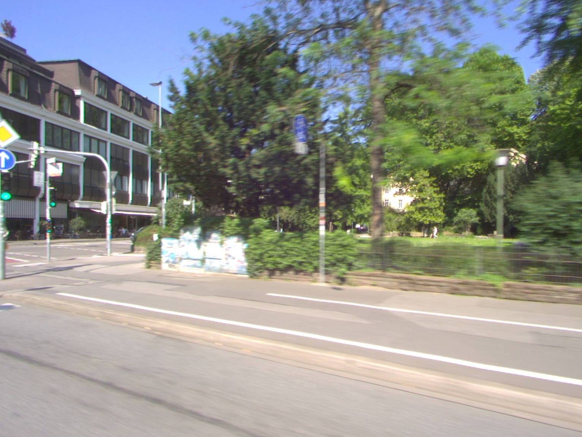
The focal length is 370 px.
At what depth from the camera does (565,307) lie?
6500mm

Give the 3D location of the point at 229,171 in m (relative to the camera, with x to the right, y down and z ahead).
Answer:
(-1.56, -1.14, 9.49)

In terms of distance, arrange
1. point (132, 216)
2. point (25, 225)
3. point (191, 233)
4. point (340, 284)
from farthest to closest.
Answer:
point (132, 216), point (25, 225), point (191, 233), point (340, 284)

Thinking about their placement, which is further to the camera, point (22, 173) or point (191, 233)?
point (22, 173)

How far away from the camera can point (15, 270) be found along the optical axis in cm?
1300

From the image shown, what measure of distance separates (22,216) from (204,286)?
3625 centimetres

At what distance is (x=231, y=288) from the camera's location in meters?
8.67

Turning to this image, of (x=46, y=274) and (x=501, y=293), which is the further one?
(x=46, y=274)

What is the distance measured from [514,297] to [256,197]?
785 centimetres

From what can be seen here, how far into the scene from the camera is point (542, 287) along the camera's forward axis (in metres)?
6.92

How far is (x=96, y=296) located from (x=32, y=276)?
521cm

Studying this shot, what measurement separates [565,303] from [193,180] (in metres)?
9.46

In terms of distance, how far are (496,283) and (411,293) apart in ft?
5.52

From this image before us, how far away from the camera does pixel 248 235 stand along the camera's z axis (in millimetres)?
10818

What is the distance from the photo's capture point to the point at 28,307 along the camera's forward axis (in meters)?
7.38

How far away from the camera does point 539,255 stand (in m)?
7.88

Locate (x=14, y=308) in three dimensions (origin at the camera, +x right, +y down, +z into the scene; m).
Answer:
(-5.32, 1.66, 7.33)

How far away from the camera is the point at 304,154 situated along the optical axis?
8.25m

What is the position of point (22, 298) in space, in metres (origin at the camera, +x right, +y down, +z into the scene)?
(-5.84, 1.67, 8.28)

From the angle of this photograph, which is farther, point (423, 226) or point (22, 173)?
point (423, 226)

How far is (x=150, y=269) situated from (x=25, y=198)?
28.5m

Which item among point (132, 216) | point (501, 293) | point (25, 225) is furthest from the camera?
point (132, 216)

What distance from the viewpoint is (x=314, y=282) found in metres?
9.53
